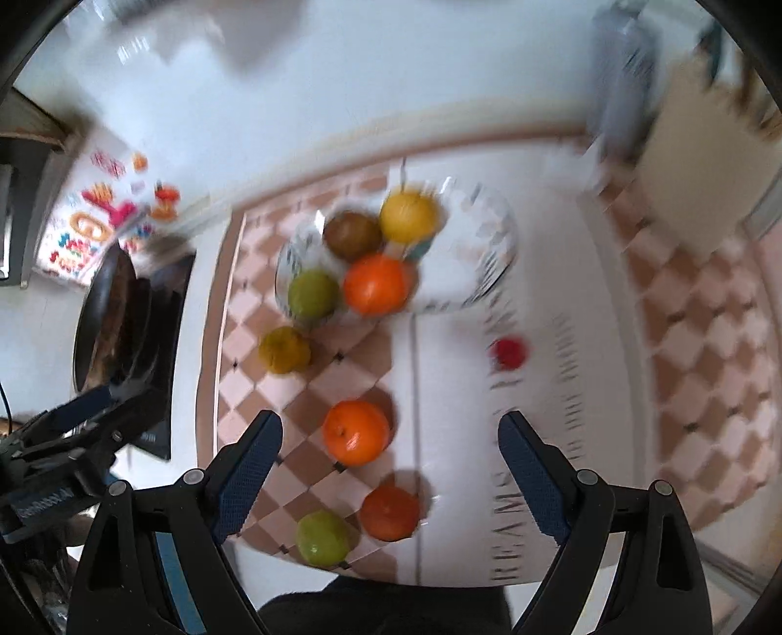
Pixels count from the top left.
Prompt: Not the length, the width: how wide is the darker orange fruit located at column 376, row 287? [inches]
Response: 2.4in.

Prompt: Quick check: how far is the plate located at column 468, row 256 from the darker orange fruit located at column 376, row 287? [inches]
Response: 4.2in.

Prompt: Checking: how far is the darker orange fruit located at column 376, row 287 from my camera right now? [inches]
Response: 10.7in.

